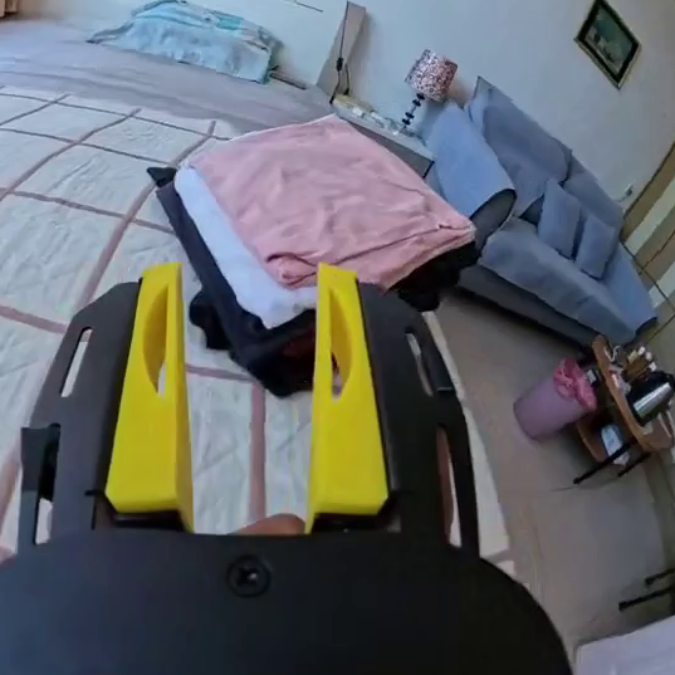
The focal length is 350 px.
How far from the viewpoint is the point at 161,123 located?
0.67 meters

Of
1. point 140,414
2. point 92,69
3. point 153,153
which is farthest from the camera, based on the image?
point 92,69

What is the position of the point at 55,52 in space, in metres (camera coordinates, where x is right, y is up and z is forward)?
(-1.002, 1.098, 0.757)

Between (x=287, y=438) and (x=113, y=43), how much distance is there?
6.050 ft

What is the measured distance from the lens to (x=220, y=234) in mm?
368

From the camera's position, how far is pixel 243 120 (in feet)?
2.81

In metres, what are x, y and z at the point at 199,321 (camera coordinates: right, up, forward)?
(-0.151, 0.017, 0.366)

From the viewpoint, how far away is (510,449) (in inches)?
61.85

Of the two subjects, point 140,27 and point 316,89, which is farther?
point 316,89

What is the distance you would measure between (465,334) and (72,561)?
2.03m

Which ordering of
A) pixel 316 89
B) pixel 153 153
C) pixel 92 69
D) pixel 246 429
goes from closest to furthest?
pixel 246 429 < pixel 153 153 < pixel 92 69 < pixel 316 89

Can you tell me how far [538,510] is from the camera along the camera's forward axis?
141.6 cm

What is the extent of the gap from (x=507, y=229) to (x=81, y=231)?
1934 mm

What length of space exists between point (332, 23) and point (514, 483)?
2.54m

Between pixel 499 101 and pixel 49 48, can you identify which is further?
pixel 499 101

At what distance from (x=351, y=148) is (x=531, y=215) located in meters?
2.34

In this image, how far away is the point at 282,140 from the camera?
0.47 m

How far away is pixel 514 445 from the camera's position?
159.9cm

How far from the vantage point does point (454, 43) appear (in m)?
1.75

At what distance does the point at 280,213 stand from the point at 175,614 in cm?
38.9

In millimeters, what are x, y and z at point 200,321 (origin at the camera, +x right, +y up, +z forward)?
(-149, 17, 365)

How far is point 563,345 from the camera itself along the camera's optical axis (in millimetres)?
2650

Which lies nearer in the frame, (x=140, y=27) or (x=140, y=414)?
(x=140, y=414)
